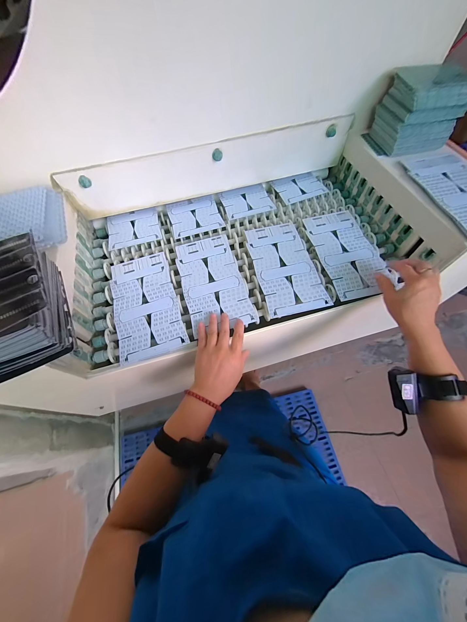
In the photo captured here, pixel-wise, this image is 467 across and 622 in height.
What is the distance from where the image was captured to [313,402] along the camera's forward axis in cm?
122.4

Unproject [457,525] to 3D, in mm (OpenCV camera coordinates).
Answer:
(271, 260, 280)

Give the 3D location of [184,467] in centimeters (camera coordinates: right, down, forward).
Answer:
(-7.4, 23.6, 34.9)

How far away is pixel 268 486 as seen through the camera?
28.2 centimetres

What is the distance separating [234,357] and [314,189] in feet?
1.748

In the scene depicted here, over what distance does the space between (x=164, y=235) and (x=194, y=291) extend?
8.08 inches

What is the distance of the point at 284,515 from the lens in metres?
0.230

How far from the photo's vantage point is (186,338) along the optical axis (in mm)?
440

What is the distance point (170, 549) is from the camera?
0.705ft

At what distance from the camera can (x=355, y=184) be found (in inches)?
24.56

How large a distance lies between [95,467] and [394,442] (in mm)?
1488

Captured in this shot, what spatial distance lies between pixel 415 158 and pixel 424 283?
1.108 ft

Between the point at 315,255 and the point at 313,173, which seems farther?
the point at 313,173

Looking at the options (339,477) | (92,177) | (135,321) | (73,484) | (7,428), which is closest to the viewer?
(135,321)

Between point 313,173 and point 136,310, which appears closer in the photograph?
point 136,310

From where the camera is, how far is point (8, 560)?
110.9cm

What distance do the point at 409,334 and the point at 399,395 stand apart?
10.0 cm

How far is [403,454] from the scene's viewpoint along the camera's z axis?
3.482ft

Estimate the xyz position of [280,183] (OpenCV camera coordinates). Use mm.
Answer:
(132, -364, 658)

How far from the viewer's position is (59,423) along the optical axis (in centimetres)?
88.0

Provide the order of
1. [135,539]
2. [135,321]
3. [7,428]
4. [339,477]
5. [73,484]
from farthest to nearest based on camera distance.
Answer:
[73,484] > [339,477] > [7,428] > [135,321] > [135,539]

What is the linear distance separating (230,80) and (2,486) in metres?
2.132
